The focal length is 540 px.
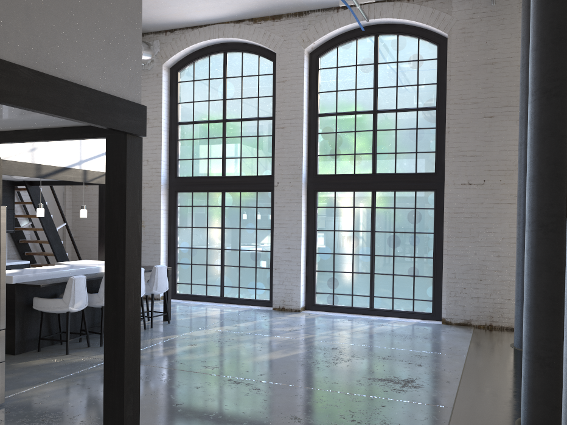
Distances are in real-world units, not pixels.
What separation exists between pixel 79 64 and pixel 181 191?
8151mm

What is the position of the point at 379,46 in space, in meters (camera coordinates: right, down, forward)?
(1.69, -2.92, 9.59)

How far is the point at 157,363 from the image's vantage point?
618 centimetres

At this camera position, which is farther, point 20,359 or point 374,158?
point 374,158

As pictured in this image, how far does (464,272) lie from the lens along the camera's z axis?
8672mm

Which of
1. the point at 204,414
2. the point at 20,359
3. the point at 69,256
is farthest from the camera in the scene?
the point at 69,256

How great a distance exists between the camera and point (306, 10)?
977 centimetres

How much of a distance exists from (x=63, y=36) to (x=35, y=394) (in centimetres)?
363

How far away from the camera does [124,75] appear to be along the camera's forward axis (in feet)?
10.8

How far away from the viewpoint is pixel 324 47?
9.91 m

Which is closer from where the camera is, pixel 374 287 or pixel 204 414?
pixel 204 414

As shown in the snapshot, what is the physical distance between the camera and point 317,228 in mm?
9968

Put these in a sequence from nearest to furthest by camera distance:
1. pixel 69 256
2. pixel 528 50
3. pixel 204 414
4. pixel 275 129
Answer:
1. pixel 204 414
2. pixel 528 50
3. pixel 275 129
4. pixel 69 256

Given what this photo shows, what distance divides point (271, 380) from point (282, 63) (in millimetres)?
6235

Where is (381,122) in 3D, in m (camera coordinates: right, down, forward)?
(1.73, -1.59, 9.55)

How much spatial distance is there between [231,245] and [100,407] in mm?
6037

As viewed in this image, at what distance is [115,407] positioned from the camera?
3291 millimetres

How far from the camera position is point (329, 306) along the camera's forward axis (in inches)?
385

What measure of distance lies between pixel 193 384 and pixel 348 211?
16.8ft

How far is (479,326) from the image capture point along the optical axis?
8.57 meters

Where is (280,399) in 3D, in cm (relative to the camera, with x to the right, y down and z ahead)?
(-3, 175, 499)

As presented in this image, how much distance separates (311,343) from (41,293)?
11.7ft

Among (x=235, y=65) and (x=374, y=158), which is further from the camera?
(x=235, y=65)
